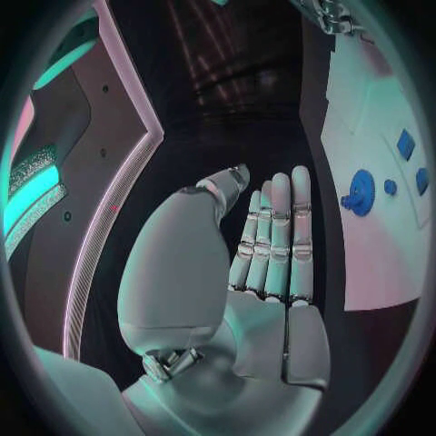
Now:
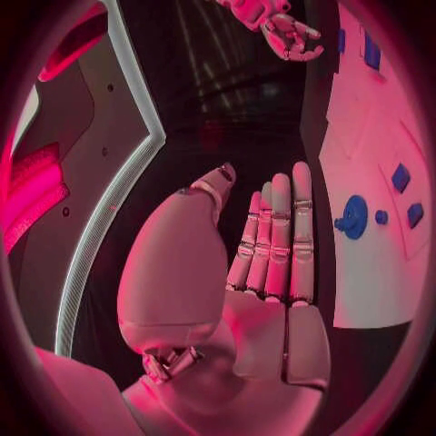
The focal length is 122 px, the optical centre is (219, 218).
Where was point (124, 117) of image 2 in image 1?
[121, 117]
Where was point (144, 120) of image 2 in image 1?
[141, 118]
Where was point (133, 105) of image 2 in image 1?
[129, 105]
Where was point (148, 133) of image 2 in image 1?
[146, 130]
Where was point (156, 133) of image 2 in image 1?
[154, 131]
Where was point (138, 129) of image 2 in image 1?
[136, 127]
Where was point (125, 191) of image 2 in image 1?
[126, 190]
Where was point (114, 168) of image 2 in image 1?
[114, 169]
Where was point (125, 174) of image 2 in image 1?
[125, 174]
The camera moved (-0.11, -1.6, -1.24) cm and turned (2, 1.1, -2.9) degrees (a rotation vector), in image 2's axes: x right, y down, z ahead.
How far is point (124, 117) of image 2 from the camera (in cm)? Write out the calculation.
In image 1: (121, 117)
Lens distortion: too large to triangulate
Depth by eye ≈ 104.0 cm
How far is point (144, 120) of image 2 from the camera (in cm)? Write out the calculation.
In image 1: (141, 118)
Lens distortion: too large to triangulate
Depth by eye ≈ 127.9 cm
